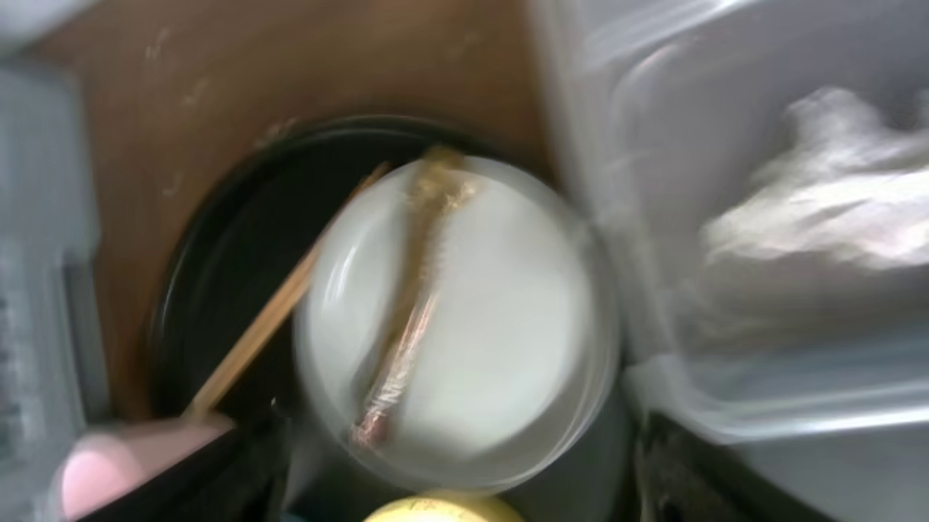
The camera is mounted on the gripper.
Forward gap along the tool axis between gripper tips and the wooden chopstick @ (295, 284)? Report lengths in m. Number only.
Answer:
0.217
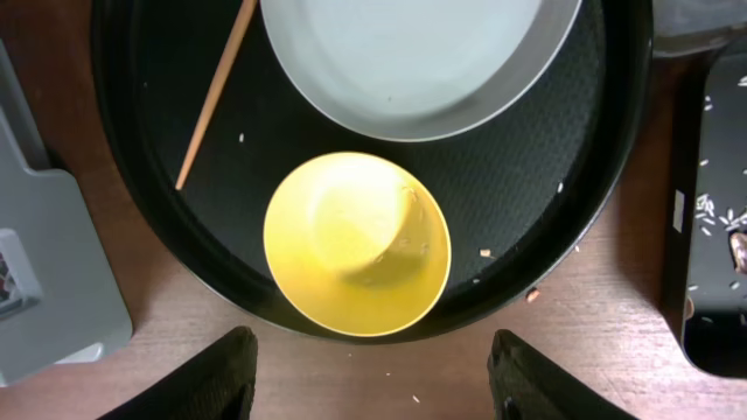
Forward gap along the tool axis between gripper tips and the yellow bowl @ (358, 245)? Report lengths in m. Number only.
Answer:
0.175
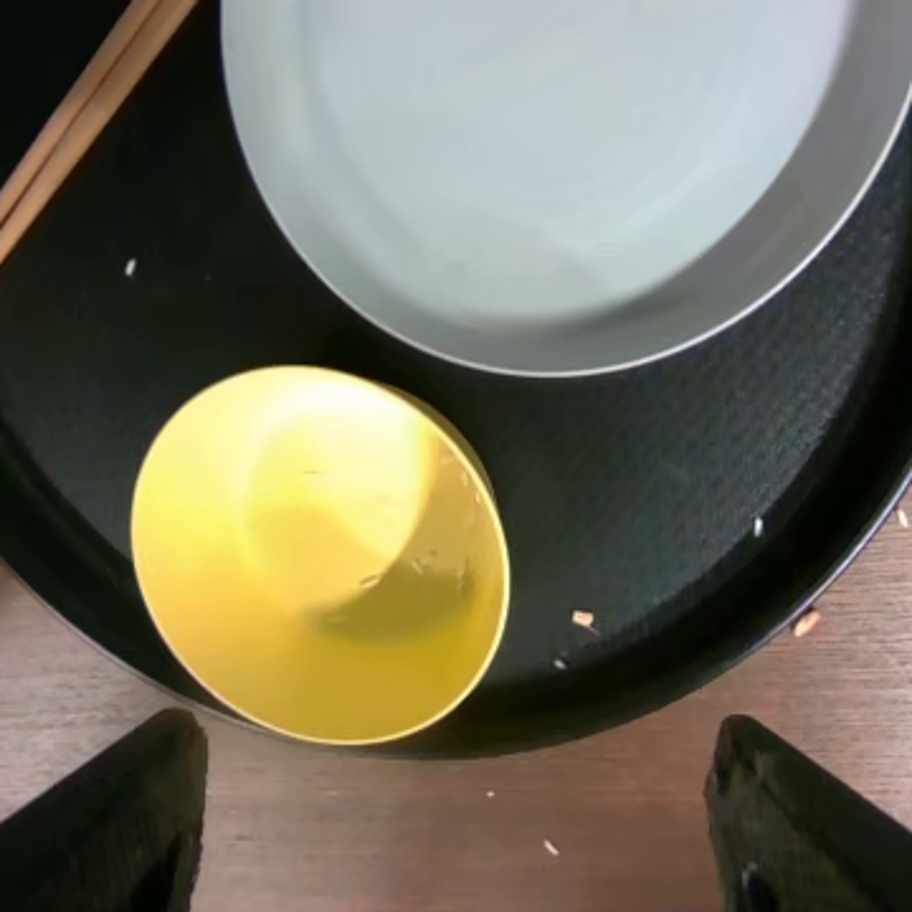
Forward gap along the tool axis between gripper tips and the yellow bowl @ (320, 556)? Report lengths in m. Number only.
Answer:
0.177
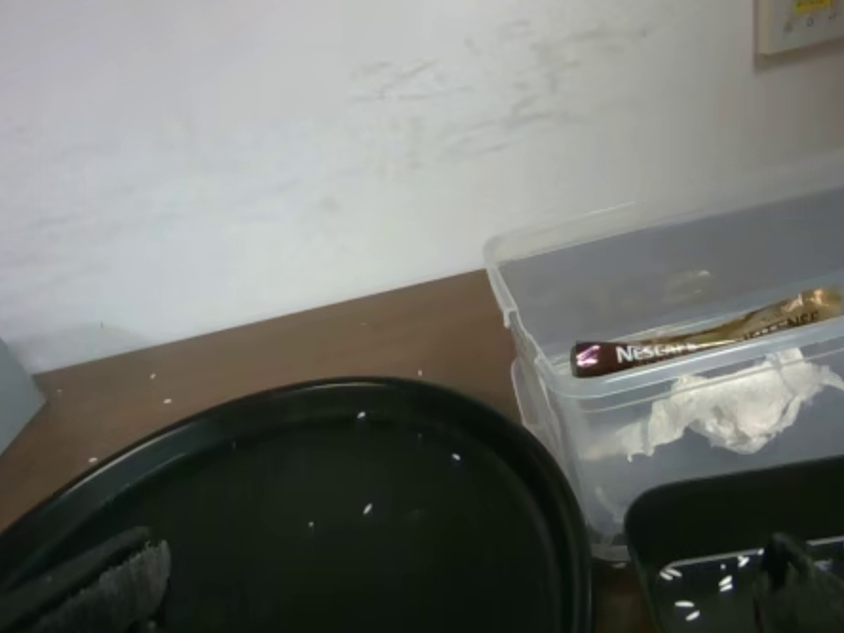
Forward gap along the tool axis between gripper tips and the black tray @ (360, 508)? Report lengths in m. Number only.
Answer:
0.212
